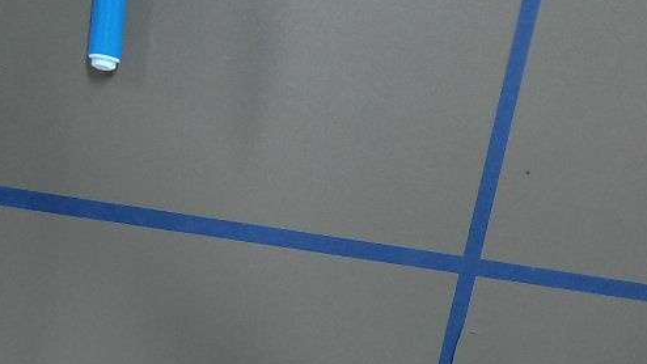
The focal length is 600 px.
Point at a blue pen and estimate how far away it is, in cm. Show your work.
Position in the image: (111, 46)
Edge pixels: (93, 7), (125, 10)
Apparent size = sqrt((125 - 93)^2 + (10 - 7)^2) = 32 px
Actual size: about 1.5 cm
Depth = focal length * actual size / apparent size = 600 * 1.5 / 32 = 28.1 cm
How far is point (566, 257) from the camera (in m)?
0.349
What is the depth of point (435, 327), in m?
0.350
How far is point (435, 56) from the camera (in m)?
0.323
